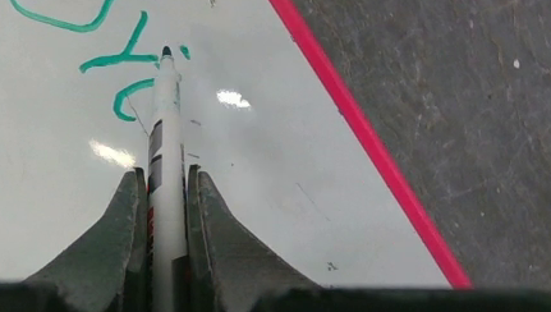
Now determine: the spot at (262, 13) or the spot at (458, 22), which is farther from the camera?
My answer is the spot at (458, 22).
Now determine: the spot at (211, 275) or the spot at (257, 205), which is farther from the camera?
My answer is the spot at (257, 205).
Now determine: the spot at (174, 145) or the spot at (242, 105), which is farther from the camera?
My answer is the spot at (242, 105).
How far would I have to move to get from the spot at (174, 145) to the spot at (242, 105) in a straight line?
~6.9 cm
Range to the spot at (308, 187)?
The depth is 21.7 cm.
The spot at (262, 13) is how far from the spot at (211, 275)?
Around 13.5 cm.
